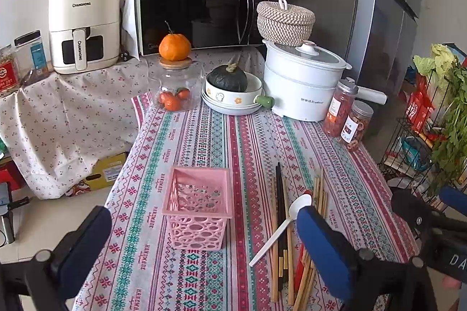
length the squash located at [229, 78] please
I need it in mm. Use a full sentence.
The span of the squash located at [229, 78] along its longest direction is 100 mm.
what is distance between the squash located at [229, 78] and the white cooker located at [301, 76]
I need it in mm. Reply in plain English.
Straight-line distance, the squash located at [229, 78] to the white cooker located at [301, 76]: 175 mm.
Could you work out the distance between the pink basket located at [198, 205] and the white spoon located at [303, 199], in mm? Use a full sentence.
As the crow flies, the pink basket located at [198, 205] to the white spoon located at [303, 199] is 181 mm.
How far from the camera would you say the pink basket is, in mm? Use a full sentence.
In camera coordinates, the pink basket has a depth of 324 mm.
